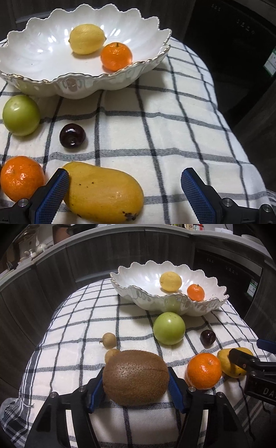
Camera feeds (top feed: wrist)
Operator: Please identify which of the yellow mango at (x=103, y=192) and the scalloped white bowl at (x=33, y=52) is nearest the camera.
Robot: The nearer one is the yellow mango.
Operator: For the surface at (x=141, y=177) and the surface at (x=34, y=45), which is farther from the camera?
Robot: Probably the surface at (x=34, y=45).
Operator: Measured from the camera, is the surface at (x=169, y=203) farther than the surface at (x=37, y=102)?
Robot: no
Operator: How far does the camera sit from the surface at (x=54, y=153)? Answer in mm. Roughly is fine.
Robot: I'd say 147mm.
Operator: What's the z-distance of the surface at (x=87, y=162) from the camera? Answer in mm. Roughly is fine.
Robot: Close to 149mm.
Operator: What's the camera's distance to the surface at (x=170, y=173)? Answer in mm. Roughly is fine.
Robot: Depth: 155mm.
